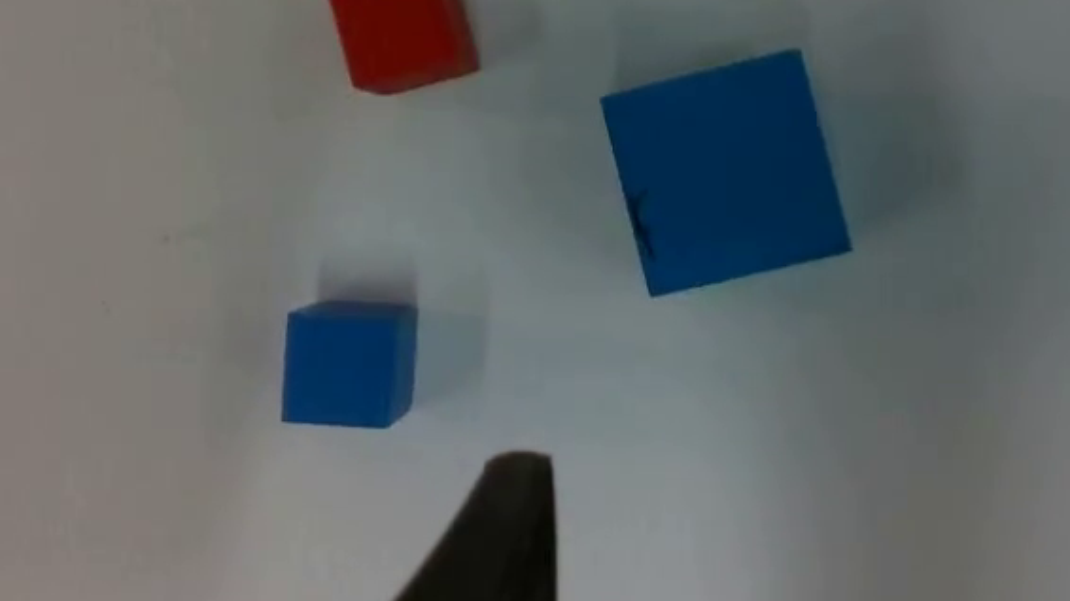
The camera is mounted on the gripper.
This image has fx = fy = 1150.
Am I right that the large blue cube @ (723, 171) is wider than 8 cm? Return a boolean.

false

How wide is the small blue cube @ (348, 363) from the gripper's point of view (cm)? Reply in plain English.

Close to 3.5 cm.

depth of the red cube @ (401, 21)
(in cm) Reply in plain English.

29.8 cm or so.

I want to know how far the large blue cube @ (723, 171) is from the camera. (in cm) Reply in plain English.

It's roughly 26.8 cm from the lens.

